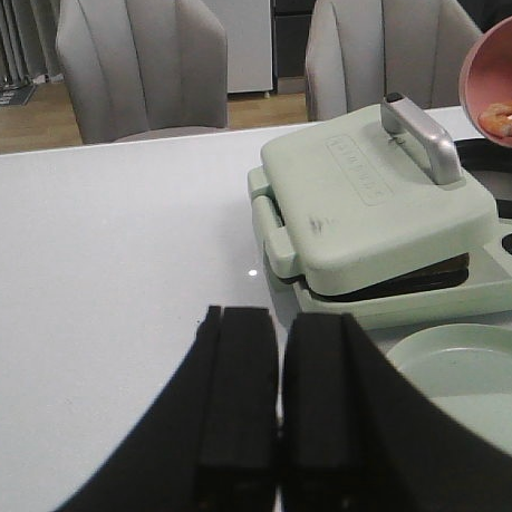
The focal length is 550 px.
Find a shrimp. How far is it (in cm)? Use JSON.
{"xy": [509, 118], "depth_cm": 59.3}
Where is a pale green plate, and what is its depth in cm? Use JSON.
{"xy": [506, 384], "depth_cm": 43.1}
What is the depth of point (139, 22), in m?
1.638
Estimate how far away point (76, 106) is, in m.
1.549
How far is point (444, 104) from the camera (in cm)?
142.0
